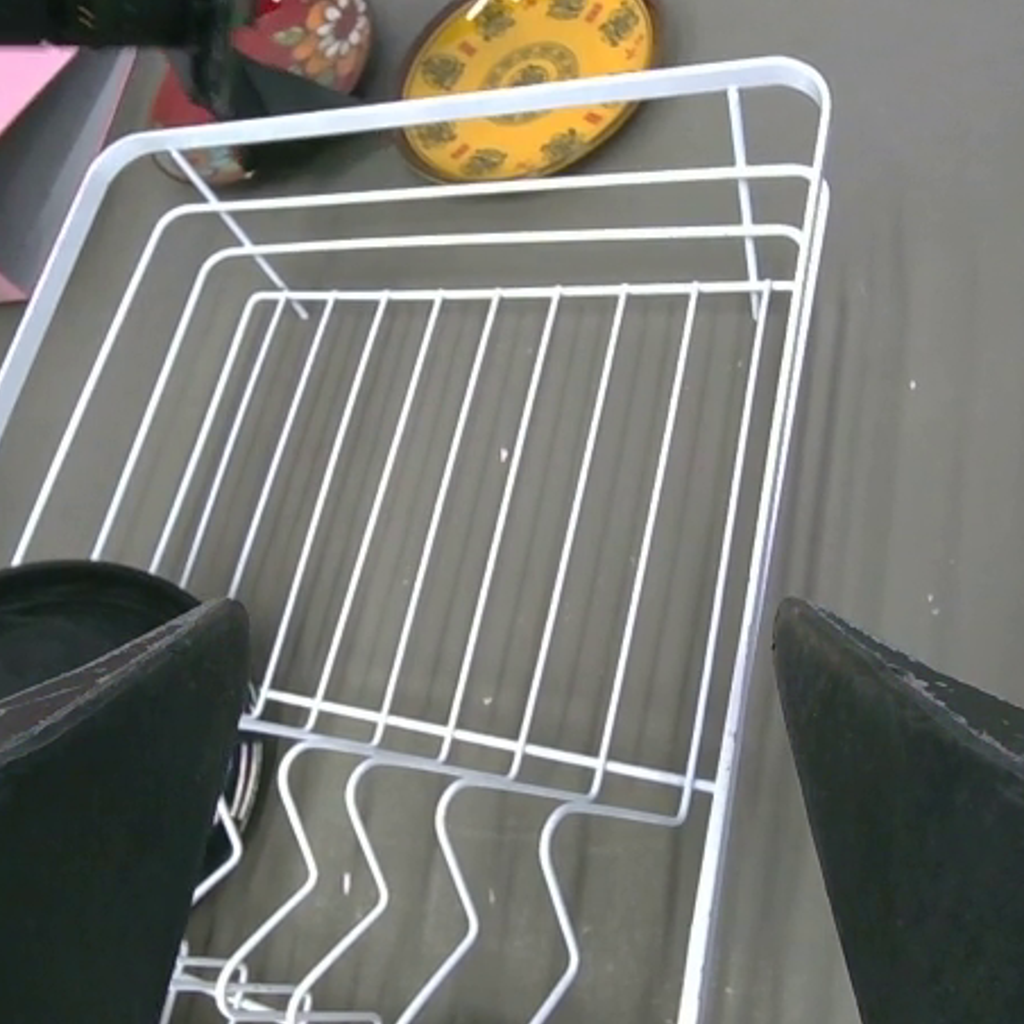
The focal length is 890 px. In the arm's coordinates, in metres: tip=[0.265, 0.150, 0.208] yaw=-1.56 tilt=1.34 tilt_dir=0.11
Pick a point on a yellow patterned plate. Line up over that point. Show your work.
Yellow patterned plate: at (556, 19)
Where the gripper would land: (716, 776)
Gap right in the image ≈ -0.049 m
Gap up in the image ≈ 0.391 m
Image right, in the arm's axes = (cos(yaw), sin(yaw)) = (cos(-1.56), sin(-1.56)) = (0.011, -1.000)
Image up, in the arm's axes = (-sin(yaw), cos(yaw)) = (1.000, 0.011)
Move = gap right × image right + gap up × image up = -0.049 × (0.011, -1.000) + 0.391 × (1.000, 0.011) = (0.390, 0.053) m
Goal = tip + move = (0.265, 0.150) + (0.390, 0.053) = (0.655, 0.203) m
Length of the move = √(0.390² + 0.053²) = 0.394 m
Lined up already (within 0.02 m)? 0.394 ≥ 0.02, so no
